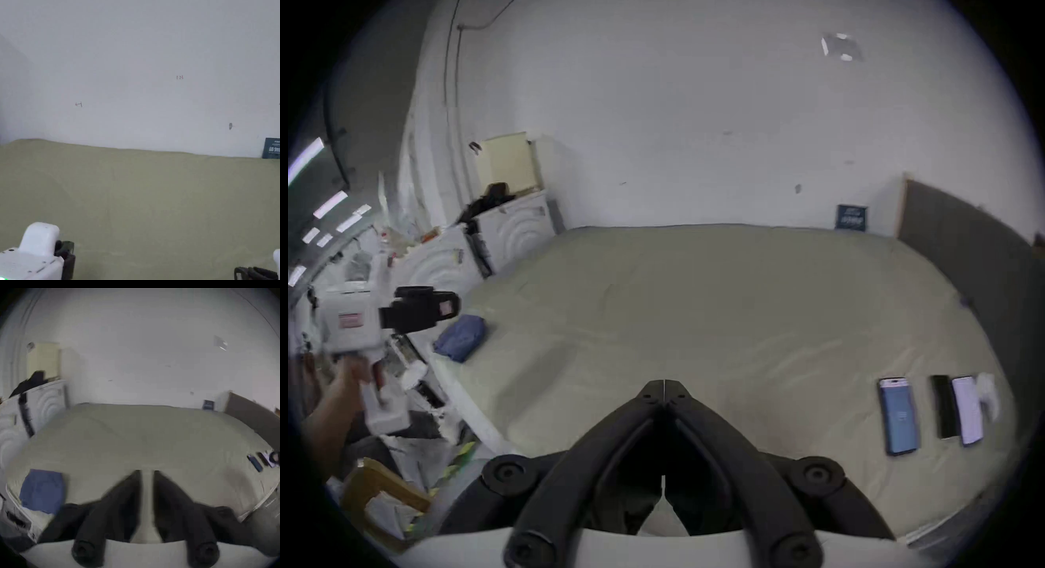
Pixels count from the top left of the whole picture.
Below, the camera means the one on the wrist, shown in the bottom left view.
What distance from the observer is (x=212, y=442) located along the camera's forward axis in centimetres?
52.7

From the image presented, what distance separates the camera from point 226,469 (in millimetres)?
341

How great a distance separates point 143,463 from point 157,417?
19.74 inches

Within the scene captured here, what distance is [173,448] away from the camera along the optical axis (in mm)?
485

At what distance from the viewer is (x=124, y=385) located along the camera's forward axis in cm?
109.0

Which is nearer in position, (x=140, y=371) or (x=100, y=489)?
(x=100, y=489)

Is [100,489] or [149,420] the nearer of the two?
[100,489]

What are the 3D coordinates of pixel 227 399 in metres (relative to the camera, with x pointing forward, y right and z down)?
(1.002, 1.141, -0.380)

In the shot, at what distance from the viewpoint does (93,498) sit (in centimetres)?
25.7

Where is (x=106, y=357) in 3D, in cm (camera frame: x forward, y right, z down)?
(92.2, -37.0, -76.5)

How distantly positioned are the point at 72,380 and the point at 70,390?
0.129 meters

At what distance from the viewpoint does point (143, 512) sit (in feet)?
0.740

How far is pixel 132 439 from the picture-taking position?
539 millimetres

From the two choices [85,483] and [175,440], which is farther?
[175,440]

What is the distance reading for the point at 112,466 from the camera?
0.382 meters

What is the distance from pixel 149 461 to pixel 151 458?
19 mm

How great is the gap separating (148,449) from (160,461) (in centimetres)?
8.7

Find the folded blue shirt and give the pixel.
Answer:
(42, 491)
